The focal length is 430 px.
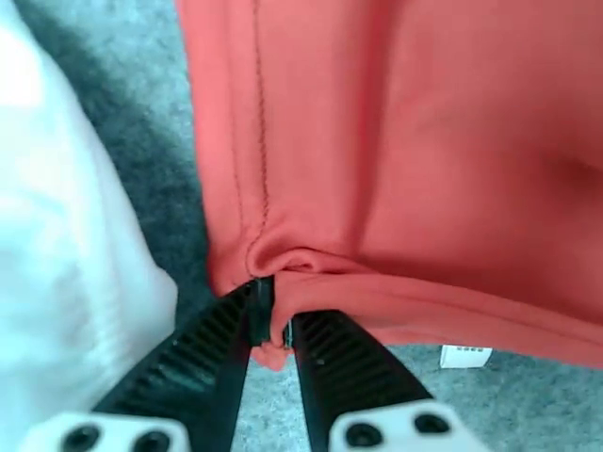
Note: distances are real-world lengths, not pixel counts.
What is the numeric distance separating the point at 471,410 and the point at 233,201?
4.73 inches

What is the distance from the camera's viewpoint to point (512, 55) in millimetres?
118

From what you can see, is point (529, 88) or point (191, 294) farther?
point (191, 294)

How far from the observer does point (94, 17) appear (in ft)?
0.404

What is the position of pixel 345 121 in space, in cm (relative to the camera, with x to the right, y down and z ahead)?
(1.5, -2.8, 11.9)

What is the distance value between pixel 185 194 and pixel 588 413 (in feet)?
0.570

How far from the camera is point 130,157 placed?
14.0 cm

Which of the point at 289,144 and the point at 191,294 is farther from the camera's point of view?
the point at 191,294

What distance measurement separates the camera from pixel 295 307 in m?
0.117

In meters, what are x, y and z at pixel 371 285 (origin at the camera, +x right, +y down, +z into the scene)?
(0.024, 0.019, 0.125)

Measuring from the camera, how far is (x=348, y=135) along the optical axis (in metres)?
0.121

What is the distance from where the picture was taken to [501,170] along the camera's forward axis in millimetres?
130

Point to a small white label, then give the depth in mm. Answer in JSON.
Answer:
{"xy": [464, 356], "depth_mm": 149}

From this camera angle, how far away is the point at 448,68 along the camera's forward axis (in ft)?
0.392

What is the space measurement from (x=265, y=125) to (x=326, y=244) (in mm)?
40

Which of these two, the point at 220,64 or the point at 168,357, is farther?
the point at 220,64

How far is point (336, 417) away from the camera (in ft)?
0.260

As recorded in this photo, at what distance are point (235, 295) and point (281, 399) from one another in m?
0.064
